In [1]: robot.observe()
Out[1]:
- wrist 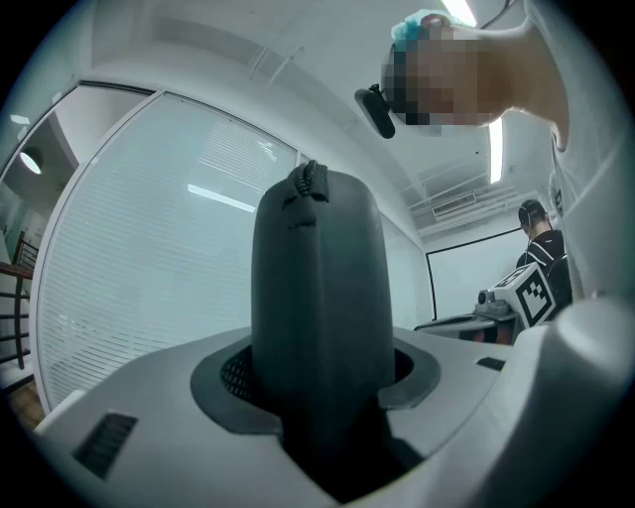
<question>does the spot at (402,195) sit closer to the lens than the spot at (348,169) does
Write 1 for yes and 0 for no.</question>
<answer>0</answer>
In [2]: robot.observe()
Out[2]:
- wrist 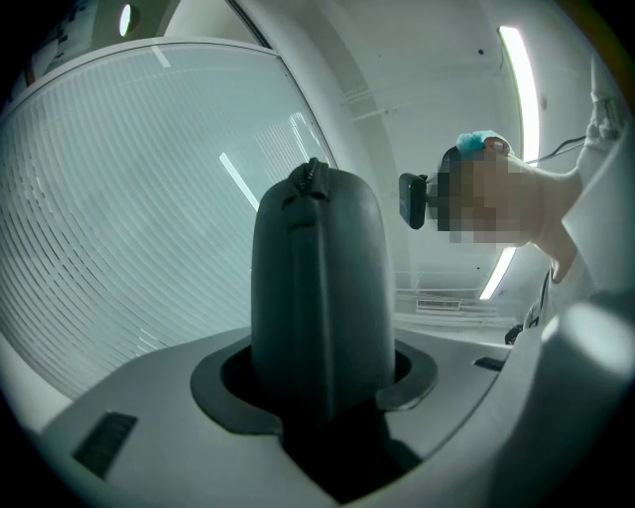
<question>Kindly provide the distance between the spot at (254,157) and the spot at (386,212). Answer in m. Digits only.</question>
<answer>2.28</answer>
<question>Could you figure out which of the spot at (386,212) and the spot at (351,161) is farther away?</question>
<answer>spot at (386,212)</answer>
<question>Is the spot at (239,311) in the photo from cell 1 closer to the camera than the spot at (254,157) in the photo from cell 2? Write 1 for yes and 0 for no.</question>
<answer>0</answer>
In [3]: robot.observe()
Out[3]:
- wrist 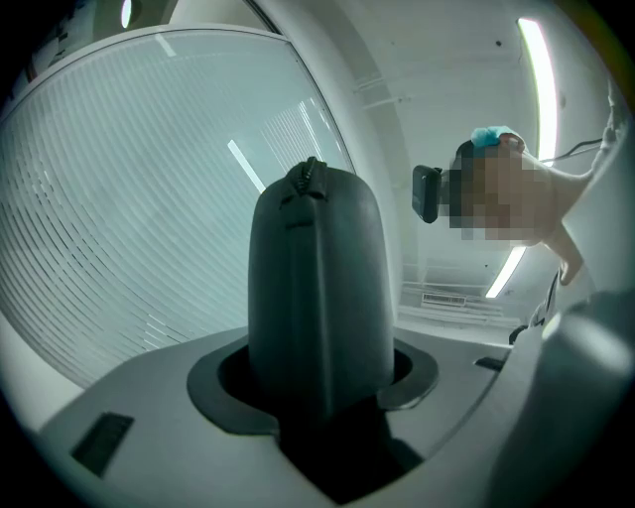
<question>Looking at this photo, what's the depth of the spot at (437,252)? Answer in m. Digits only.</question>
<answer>2.34</answer>
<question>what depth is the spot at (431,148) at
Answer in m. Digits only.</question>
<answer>1.27</answer>
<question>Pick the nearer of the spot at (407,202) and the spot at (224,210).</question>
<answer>spot at (224,210)</answer>
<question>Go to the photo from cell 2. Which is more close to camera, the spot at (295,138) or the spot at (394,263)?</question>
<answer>spot at (295,138)</answer>
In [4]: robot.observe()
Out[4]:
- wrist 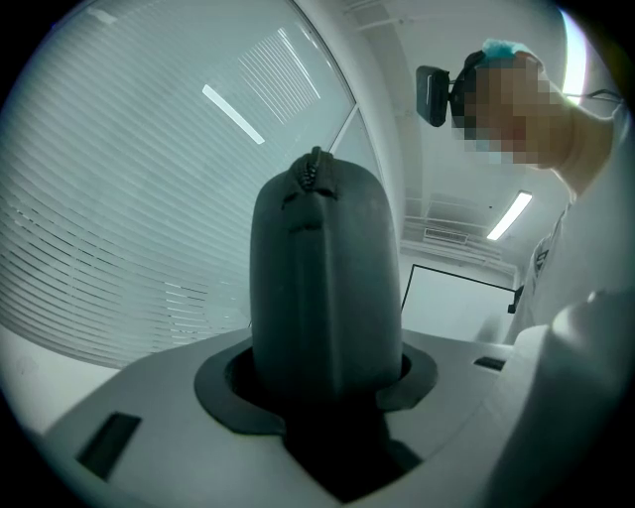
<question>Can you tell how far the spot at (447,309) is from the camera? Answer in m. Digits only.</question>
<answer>1.05</answer>
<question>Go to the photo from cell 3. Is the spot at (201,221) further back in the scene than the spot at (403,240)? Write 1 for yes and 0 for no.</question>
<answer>0</answer>
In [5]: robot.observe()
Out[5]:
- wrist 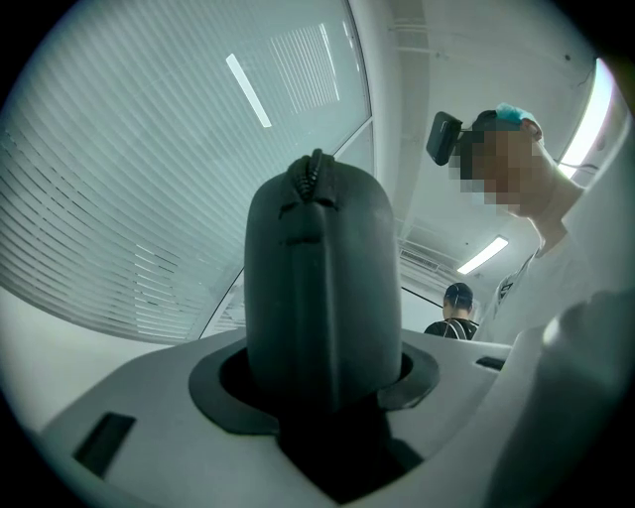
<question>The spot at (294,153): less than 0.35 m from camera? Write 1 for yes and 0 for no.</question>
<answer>0</answer>
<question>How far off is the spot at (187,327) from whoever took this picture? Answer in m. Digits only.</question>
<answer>0.40</answer>
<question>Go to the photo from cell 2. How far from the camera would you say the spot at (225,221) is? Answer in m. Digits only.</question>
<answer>0.42</answer>
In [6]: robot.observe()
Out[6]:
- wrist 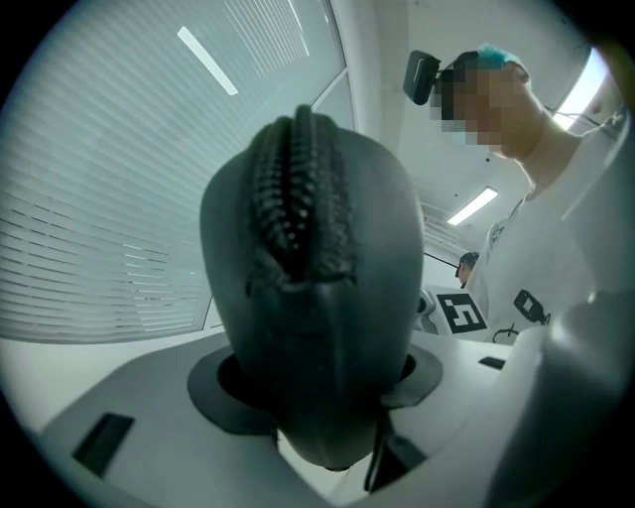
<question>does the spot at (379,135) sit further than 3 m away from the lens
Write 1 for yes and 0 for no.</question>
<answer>0</answer>
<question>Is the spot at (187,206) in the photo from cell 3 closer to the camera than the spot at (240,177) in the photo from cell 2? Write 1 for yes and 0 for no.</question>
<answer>1</answer>
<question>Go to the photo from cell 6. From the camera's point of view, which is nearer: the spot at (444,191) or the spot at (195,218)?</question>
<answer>spot at (195,218)</answer>
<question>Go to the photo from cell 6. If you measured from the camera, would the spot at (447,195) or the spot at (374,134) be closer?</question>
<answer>spot at (374,134)</answer>
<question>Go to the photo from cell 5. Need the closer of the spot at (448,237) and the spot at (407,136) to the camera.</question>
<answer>spot at (407,136)</answer>
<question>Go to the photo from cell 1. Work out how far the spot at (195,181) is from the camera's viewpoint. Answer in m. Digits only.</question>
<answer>0.55</answer>
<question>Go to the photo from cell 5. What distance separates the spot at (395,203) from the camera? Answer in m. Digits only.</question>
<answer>2.71</answer>
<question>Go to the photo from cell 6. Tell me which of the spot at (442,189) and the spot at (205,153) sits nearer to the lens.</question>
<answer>spot at (205,153)</answer>
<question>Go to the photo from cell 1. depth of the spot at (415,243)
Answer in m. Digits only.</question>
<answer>2.73</answer>
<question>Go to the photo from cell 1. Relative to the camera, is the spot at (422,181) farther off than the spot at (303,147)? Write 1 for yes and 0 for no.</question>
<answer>1</answer>
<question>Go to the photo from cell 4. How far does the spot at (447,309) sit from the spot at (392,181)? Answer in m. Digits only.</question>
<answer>1.63</answer>
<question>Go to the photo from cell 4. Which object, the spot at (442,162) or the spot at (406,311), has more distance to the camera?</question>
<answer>spot at (442,162)</answer>
